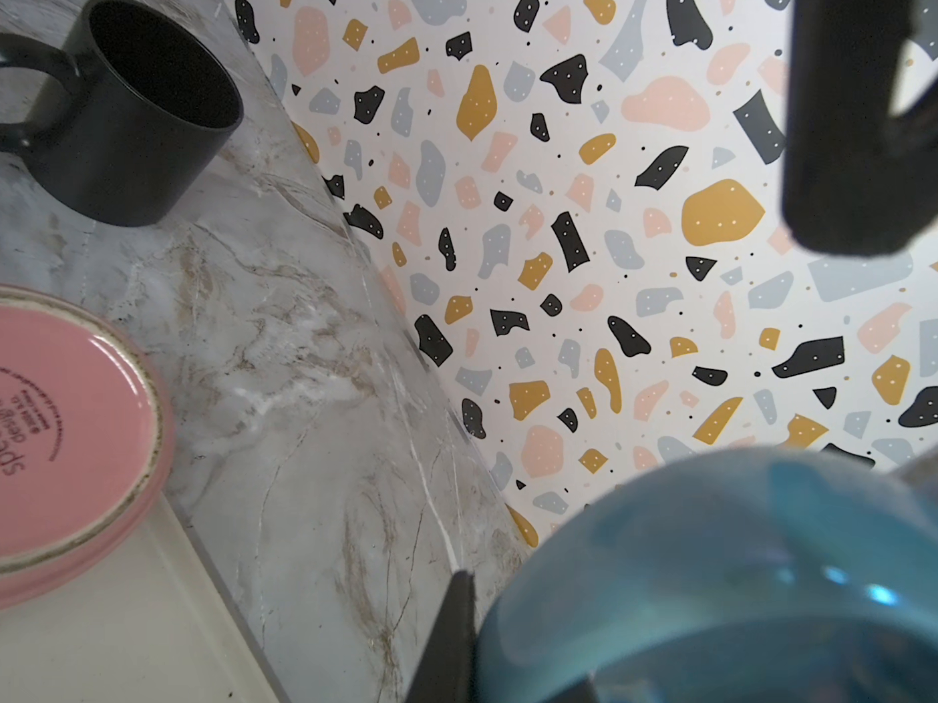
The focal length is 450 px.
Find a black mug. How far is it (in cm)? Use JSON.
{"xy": [139, 113], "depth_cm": 23.6}
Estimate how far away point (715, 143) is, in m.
0.397
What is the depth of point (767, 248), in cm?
40.4
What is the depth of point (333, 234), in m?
0.468
